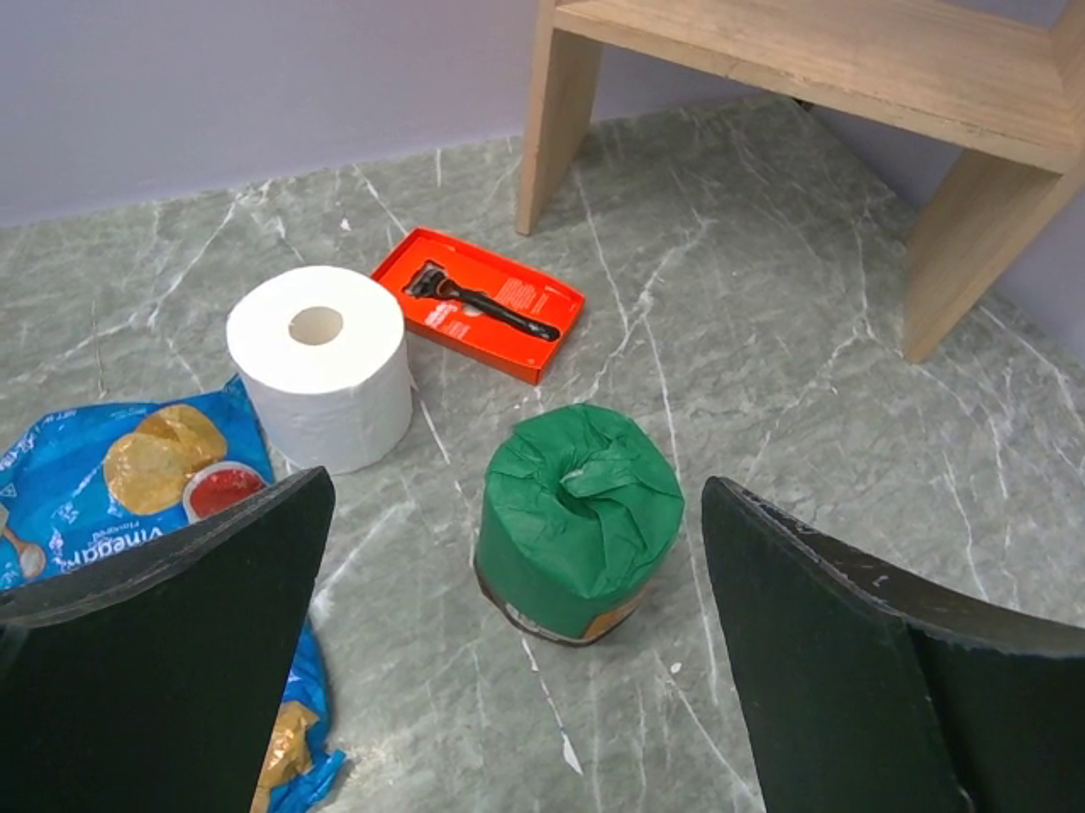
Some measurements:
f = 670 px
Can you confirm whether the white paper towel roll is narrower than 9 in?
[A] Yes [B] No
Answer: A
The spot occupied by the white paper towel roll near (317, 348) is where the orange tray near (517, 287) needs to end up; what move in the camera's left/right, up/down and forward/back directions gets it there?
[A] 4.8 in right, then 2.8 in up, then 6.7 in back [B] 4.8 in right, then 2.8 in down, then 6.7 in back [C] 4.8 in left, then 2.8 in down, then 6.7 in back [D] 4.8 in left, then 2.8 in up, then 6.7 in back
Answer: C
Would moving the blue chip bag near (104, 478) left or right bring it to the horizontal centre of the image?
[A] left [B] right
Answer: B
